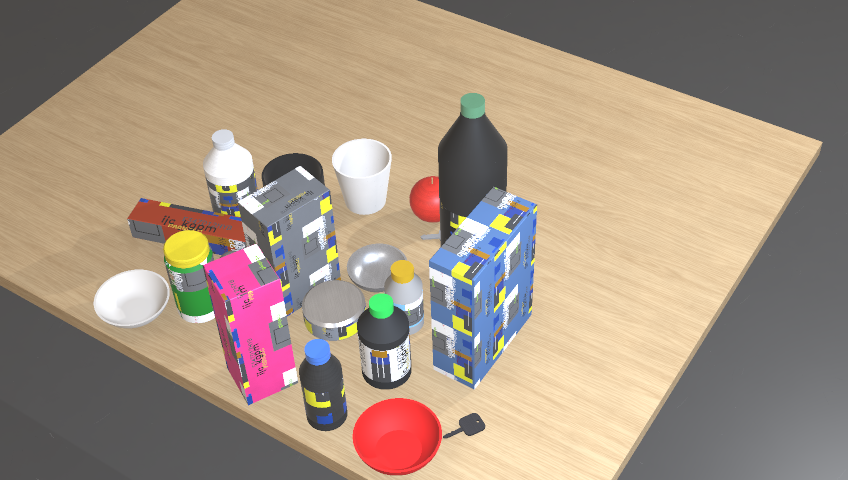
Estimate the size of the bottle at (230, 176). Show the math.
Physical span: about 13.1 cm
Edges: (221, 130), (238, 216)
Span in pixels = sqrt((238 - 221)^2 + (216 - 130)^2) = 88 px
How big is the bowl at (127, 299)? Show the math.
Physical span: about 9.9 cm
Edges: (94, 299), (168, 299)
Span in pixels = 168 - 94 = 74 px
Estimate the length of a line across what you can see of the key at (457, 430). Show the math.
Physical span: about 5.3 cm
Edges: (443, 437), (481, 420)
Span in pixels = sqrt((481 - 443)^2 + (437 - 420)^2) = 42 px
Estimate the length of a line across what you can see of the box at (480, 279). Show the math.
Physical span: about 24.7 cm
Edges: (475, 387), (485, 196)
Span in pixels = sqrt((485 - 475)^2 + (387 - 196)^2) = 191 px
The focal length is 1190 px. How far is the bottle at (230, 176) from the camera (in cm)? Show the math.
Distance from the camera = focal length * physical span / span in pixels = 1190 * 13.1 / 88 = 177.1 cm
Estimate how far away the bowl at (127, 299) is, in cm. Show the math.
Distance from the camera = focal length * physical span / span in pixels = 1190 * 9.9 / 74 = 159.2 cm
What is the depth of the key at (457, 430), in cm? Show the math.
Distance from the camera = focal length * physical span / span in pixels = 1190 * 5.3 / 42 = 150.2 cm
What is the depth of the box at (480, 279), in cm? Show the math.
Distance from the camera = focal length * physical span / span in pixels = 1190 * 24.7 / 191 = 153.9 cm
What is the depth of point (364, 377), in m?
1.533
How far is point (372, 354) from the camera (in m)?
1.477
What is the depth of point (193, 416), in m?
2.419
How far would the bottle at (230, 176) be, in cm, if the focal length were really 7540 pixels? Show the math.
Distance from the camera = focal length * physical span / span in pixels = 7540 * 13.1 / 88 = 1122.4 cm
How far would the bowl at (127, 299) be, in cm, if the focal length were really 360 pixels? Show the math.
Distance from the camera = focal length * physical span / span in pixels = 360 * 9.9 / 74 = 48.2 cm
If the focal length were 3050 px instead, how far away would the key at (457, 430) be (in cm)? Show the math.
Distance from the camera = focal length * physical span / span in pixels = 3050 * 5.3 / 42 = 384.9 cm
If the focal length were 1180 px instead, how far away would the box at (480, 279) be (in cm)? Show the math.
Distance from the camera = focal length * physical span / span in pixels = 1180 * 24.7 / 191 = 152.6 cm
